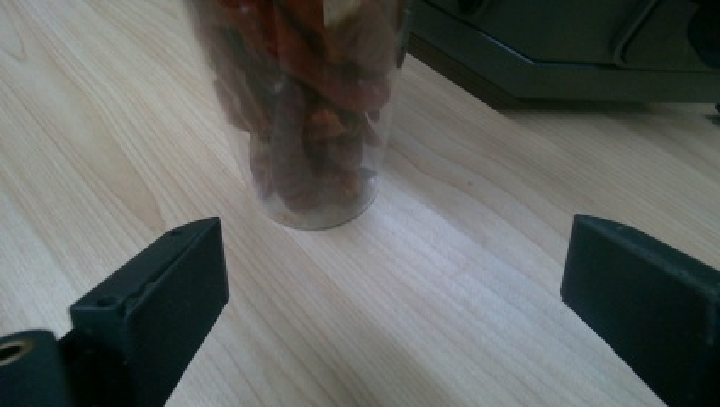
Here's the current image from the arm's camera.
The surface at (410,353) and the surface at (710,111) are 229 mm apart.
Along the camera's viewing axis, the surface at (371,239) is 163 mm out.
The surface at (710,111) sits 214 mm from the camera.
